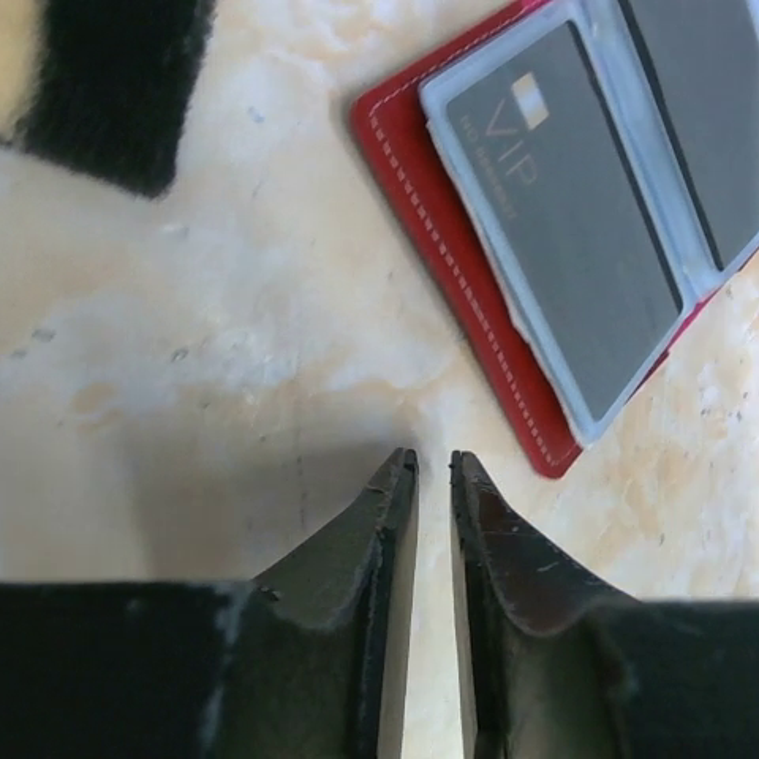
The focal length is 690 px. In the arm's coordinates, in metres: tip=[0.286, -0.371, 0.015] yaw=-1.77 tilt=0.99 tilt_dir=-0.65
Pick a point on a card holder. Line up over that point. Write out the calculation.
Card holder: pixel (386, 114)
Going straight down, the gripper lands at: (419, 466)
Error right in the image: about -0.013 m
Error up in the image: about 0.073 m
Image right, in the arm's axes = (cos(yaw), sin(yaw)) = (cos(-1.77), sin(-1.77)) = (-0.198, -0.980)
Image up, in the arm's axes = (-sin(yaw), cos(yaw)) = (0.980, -0.198)
Move = error right * image right + error up * image up = -0.013 * (-0.198, -0.980) + 0.073 * (0.980, -0.198) = (0.074, -0.002) m
New position = tip + move = (0.286, -0.371) + (0.074, -0.002) = (0.360, -0.373) m
Length of the move = sqrt(0.074^2 + (-0.002)^2) = 0.074 m
Lined up to begin with (within 0.02 m)? 0.074 >= 0.02, so no
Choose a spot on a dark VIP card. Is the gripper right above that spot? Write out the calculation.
Dark VIP card: pixel (532, 119)
Going straight down, the gripper lands at: (419, 466)
Error right in the image: about 0.024 m
Error up in the image: about 0.079 m
Image right, in the arm's axes = (cos(yaw), sin(yaw)) = (cos(-1.77), sin(-1.77)) = (-0.198, -0.980)
Image up, in the arm's axes = (-sin(yaw), cos(yaw)) = (0.980, -0.198)
Move = error right * image right + error up * image up = 0.024 * (-0.198, -0.980) + 0.079 * (0.980, -0.198) = (0.073, -0.039) m
New position = tip + move = (0.286, -0.371) + (0.073, -0.039) = (0.359, -0.410) m
Length of the move = sqrt(0.073^2 + (-0.039)^2) = 0.083 m
Lined up (within 0.02 m)? 0.083 >= 0.02, so no
